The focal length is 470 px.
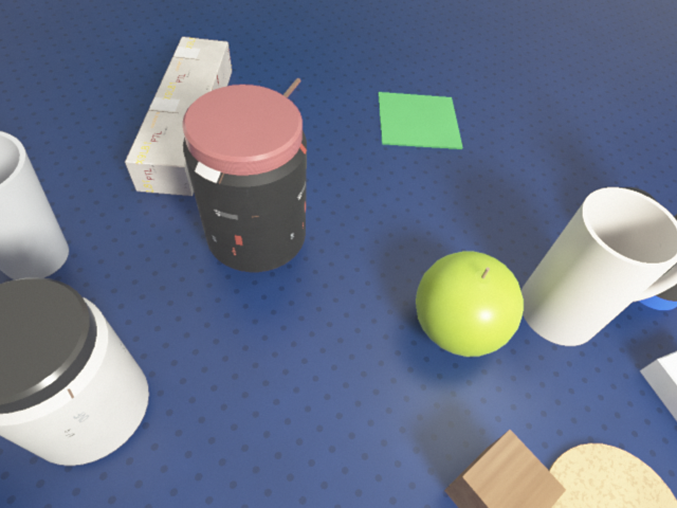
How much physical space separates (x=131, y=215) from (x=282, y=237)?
5.75 inches

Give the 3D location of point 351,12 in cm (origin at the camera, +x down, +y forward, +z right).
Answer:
(-32.4, 63.5, 1.9)

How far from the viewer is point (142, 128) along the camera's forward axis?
0.422m

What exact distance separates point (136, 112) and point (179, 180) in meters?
0.127

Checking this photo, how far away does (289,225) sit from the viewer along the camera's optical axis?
35.1 centimetres

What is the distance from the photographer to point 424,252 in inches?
16.07

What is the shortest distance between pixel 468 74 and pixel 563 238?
32.5 centimetres

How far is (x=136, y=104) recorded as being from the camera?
1.624 feet

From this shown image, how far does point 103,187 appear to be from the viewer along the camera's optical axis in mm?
427

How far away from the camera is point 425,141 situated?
0.490 meters

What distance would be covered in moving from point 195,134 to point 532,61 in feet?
1.595

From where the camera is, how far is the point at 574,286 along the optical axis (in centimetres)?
31.4

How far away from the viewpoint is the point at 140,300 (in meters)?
0.365

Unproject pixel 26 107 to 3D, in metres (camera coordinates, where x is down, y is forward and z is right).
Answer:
(-0.143, 0.480, -0.303)

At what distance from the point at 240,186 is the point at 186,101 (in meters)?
0.195

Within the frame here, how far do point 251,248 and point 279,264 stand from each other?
0.114 feet

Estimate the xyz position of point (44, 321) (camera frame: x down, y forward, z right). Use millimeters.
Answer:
(32, 235, -140)

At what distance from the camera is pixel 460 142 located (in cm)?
49.3
